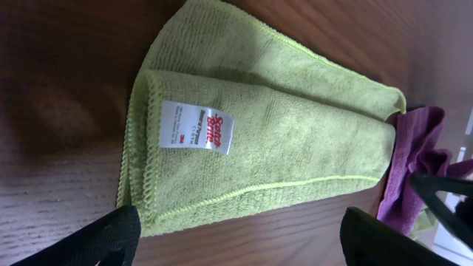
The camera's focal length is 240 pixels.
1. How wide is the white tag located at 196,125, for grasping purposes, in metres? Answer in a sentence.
Width-wise, the white tag located at 196,125 comes in at 0.020 metres.
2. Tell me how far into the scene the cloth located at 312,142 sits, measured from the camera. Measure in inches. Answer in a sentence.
The cloth located at 312,142 lies at roughly 7.9 inches from the camera.
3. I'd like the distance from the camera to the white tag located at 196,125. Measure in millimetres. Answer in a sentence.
The white tag located at 196,125 has a depth from the camera of 118 millimetres.
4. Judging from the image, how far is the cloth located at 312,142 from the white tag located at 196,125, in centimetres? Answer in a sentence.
The segment joining the cloth located at 312,142 and the white tag located at 196,125 has a length of 11.8 centimetres.
